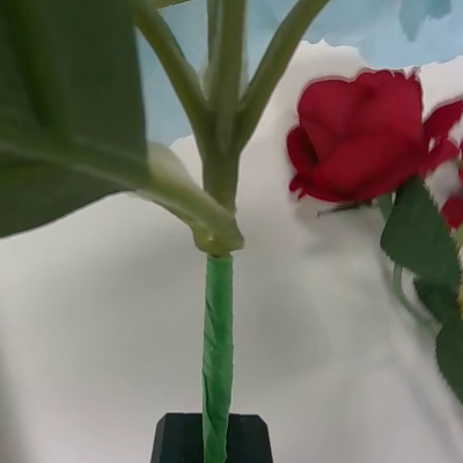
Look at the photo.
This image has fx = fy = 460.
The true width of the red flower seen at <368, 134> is 82 millimeters.
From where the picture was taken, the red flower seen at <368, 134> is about 211 millimeters away.
